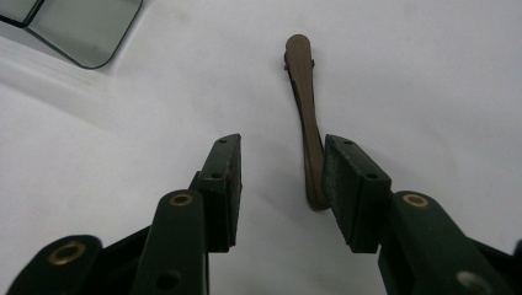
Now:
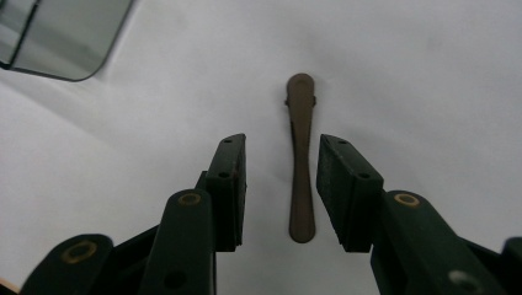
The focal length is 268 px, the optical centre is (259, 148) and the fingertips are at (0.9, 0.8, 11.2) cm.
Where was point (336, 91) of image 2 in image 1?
[332, 60]
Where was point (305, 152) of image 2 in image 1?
[311, 111]
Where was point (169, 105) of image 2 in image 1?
[172, 88]
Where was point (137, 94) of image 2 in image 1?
[141, 82]
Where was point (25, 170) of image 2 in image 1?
[21, 169]
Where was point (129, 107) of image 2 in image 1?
[134, 95]
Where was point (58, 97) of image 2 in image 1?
[63, 94]
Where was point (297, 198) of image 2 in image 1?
[310, 159]
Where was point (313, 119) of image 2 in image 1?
[314, 82]
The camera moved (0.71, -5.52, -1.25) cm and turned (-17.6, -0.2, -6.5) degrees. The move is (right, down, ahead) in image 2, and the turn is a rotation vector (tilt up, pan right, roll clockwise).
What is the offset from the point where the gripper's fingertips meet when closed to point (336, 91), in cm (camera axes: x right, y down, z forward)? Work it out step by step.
Same point in image 1: (332, 60)
Lens distortion: small
With the camera's turn undone = (332, 60) rotated by (17.6, 0.2, 6.5) degrees = (361, -34)
Shift in y = -34 - 91 = -125 px
Pixels from centre = -34 - 148 = -182 px
Depth = (focal length * move down - pixels from centre * move ahead) / shift = (268 * (-5.52) - (-182) * (-1.25)) / (-125) = (-1479.36 - 227.5) / (-125) = -1706.86 / (-125) = 13.7 cm
Right of the camera = (x - centre x) * depth / focal length = (336 - 259) * 13.7 / 268 = 3.9 cm
Down from the camera = (y - centre y) * depth / focal length = (91 - 148) * 13.7 / 268 = -2.9 cm
Offset = (right, down, depth) - fingertips = (3.9, -2.9, 13.7) - (0.9, 0.8, 11.2) = (3.0, -3.7, 2.5) cm
Is that point where the fingertips would close? no
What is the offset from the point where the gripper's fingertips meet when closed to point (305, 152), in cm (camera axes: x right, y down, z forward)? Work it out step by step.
Same point in image 1: (311, 111)
Lens distortion: small
With the camera's turn undone = (311, 111) rotated by (17.6, 0.2, 6.5) degrees = (326, 28)
Shift in y = 28 - 152 = -124 px
Pixels from centre = 28 - 148 = -120 px
Depth = (focal length * move down - pixels from centre * move ahead) / shift = (268 * (-5.52) - (-120) * (-1.25)) / (-124) = (-1479.36 - 150) / (-124) = -1629.36 / (-124) = 13.1 cm
Right of the camera = (x - centre x) * depth / focal length = (305 - 259) * 13.1 / 268 = 2.2 cm
Down from the camera = (y - centre y) * depth / focal length = (152 - 148) * 13.1 / 268 = 0.2 cm
Offset = (right, down, depth) - fingertips = (2.2, 0.2, 13.1) - (0.9, 0.8, 11.2) = (1.3, -0.6, 1.9) cm
Is that point where the fingertips would close? no
